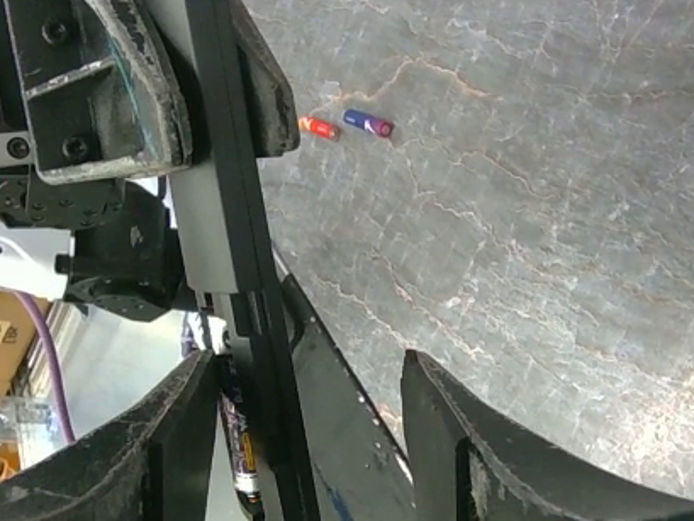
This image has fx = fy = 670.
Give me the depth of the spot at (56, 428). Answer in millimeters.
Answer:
Around 821 mm.
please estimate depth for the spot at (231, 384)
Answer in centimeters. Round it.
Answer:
Around 14 cm.
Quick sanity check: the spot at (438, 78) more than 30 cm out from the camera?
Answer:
Yes.
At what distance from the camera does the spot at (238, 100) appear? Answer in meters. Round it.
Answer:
Around 0.12 m.
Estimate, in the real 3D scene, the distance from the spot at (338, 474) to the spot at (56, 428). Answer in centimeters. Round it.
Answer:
Around 55 cm.
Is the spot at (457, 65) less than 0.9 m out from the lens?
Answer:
Yes.
